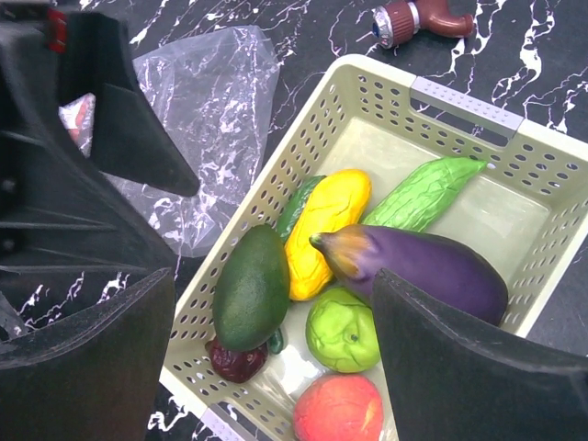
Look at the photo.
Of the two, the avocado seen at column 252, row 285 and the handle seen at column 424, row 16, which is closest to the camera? The avocado.
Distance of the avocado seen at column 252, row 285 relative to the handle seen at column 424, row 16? 0.296 m.
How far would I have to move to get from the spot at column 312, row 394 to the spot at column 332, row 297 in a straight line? 0.073 m.
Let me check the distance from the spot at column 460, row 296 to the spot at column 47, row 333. 0.241 m.
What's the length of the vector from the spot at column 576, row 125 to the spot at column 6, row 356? 0.415 m.
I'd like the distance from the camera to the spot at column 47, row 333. 0.083 m.
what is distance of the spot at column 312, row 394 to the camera 0.294 m.
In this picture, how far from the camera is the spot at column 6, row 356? 0.066 m.
